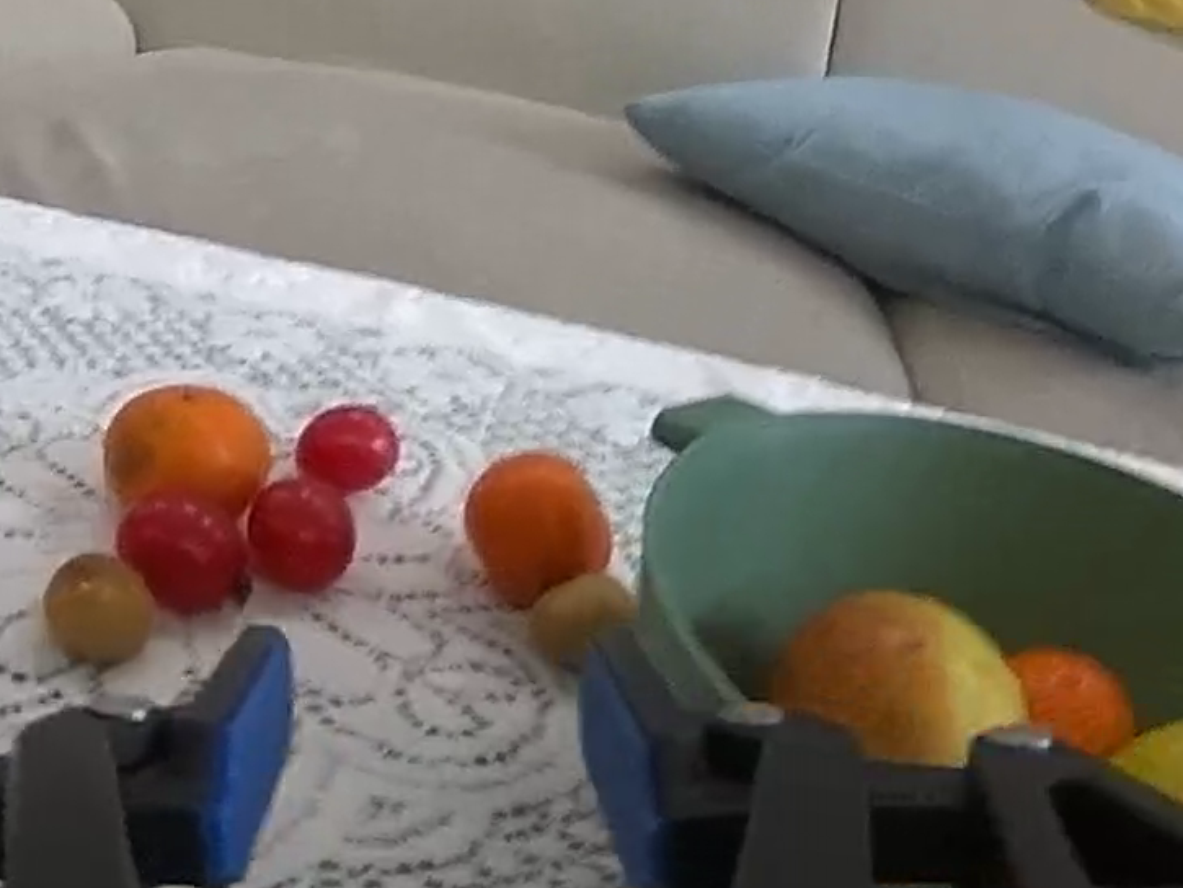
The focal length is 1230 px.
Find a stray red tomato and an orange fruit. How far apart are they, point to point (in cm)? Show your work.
Stray red tomato: pixel (296, 523), depth ≈ 32.5 cm
Orange fruit: pixel (532, 508), depth ≈ 33.0 cm
Offset across the image ≈ 6.4 cm
Depth offset = 33.0 - 32.5 = 0.5 cm
Total distance = √(offset across the image² + depth offset²) = √(6.4² + 0.5²) = 6.4 cm
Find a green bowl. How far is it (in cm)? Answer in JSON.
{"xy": [777, 516], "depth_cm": 28.1}
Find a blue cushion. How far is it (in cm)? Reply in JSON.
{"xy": [940, 191], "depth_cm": 73.9}
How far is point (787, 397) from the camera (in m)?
0.54
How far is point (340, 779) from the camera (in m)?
0.26
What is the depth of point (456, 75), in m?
1.28
